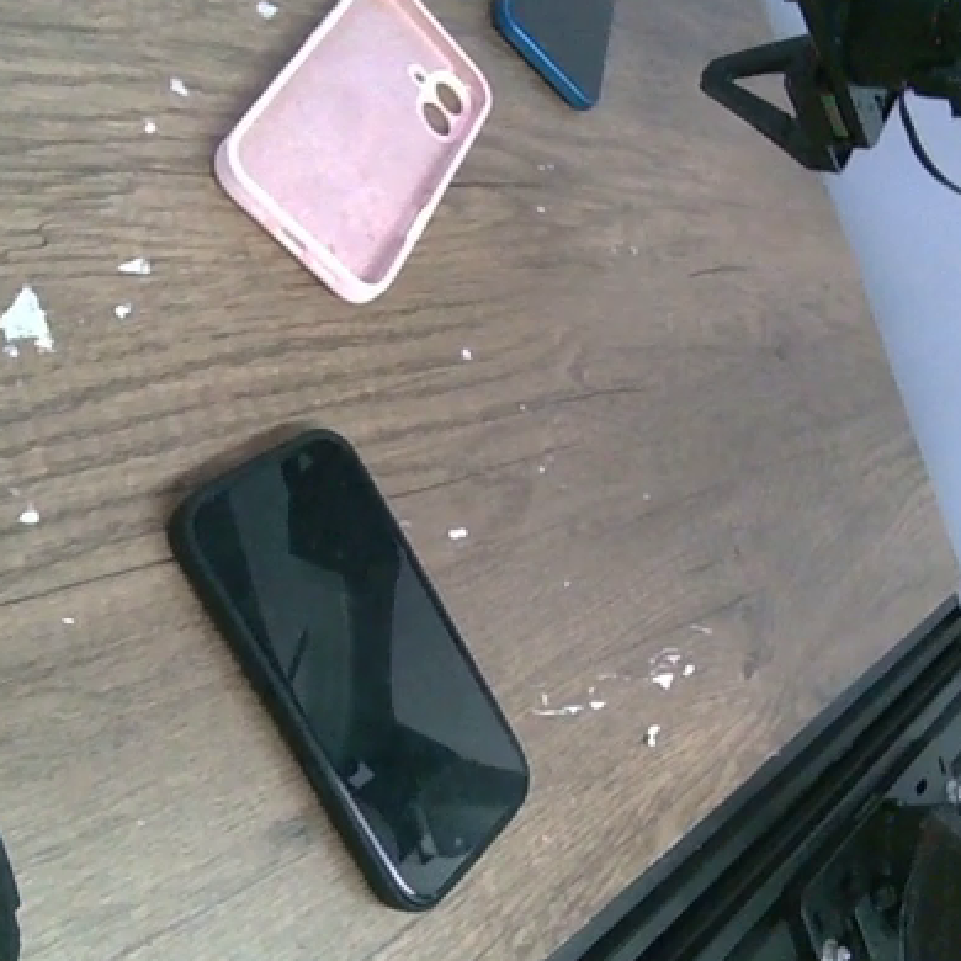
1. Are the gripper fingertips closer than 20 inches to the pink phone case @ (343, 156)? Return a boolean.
True
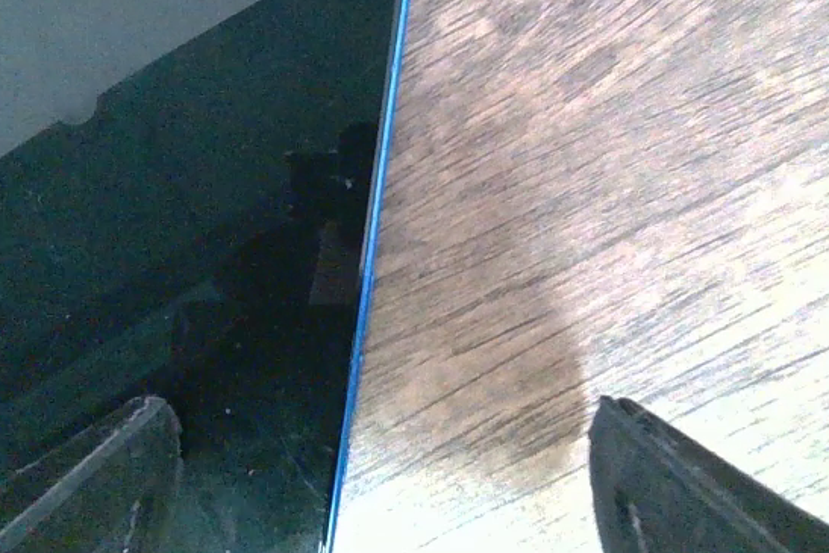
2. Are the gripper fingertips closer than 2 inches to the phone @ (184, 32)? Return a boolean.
False
